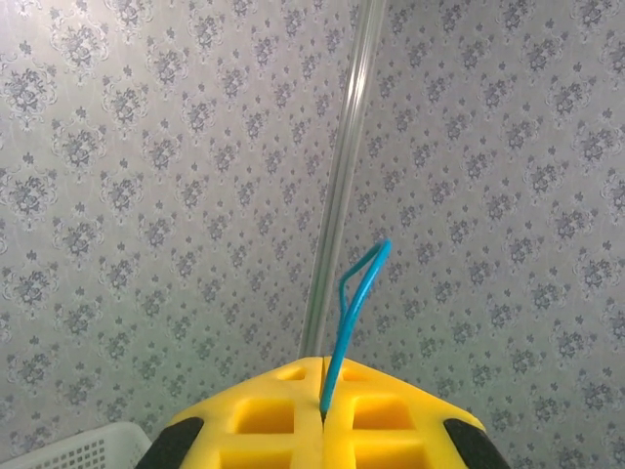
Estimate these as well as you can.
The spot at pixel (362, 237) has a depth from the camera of 90.7 cm.
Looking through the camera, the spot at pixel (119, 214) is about 58.0 cm away.
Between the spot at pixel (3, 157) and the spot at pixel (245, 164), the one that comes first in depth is the spot at pixel (3, 157).
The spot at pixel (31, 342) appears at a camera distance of 54.1 cm.
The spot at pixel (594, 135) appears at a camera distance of 59.4 cm.
